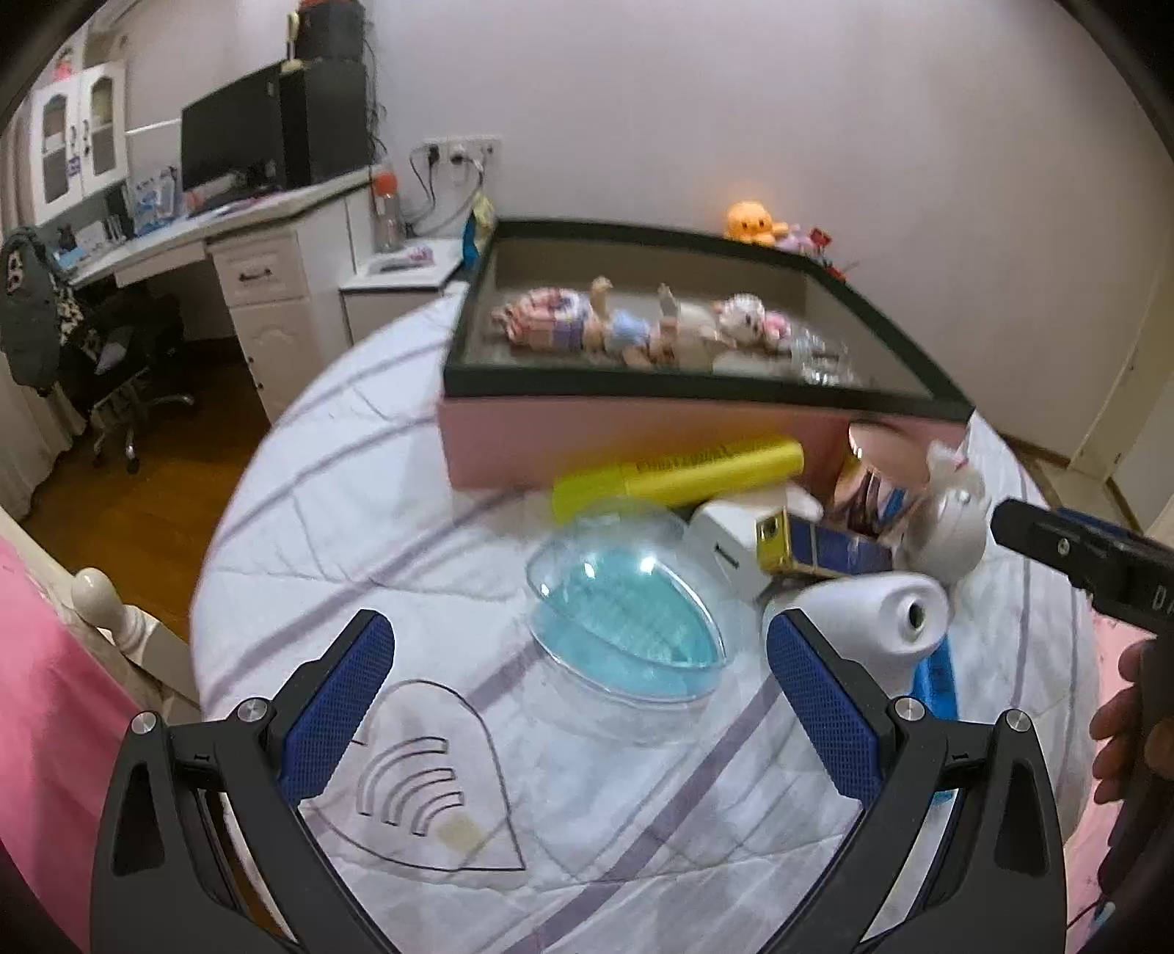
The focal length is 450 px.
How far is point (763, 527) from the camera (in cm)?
15.0
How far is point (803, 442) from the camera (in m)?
0.182
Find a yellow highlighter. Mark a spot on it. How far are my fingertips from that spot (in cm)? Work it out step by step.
Where the fingertips would meet: pixel (574, 600), depth ≈ 13.1 cm
Yellow highlighter: pixel (682, 478), depth ≈ 16.7 cm
Forward = object depth - fingertip depth = 16.7 - 13.1 = 3.6 cm
Right of the fingertips ≈ 4.0 cm
Down from the fingertips ≈ -3.6 cm
Total distance = sqrt(forward^2 + right^2 + down^2) = sqrt(3.6^2 + 4.0^2 + (-3.6)^2) = 6.5 cm
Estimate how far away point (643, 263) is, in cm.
33.8
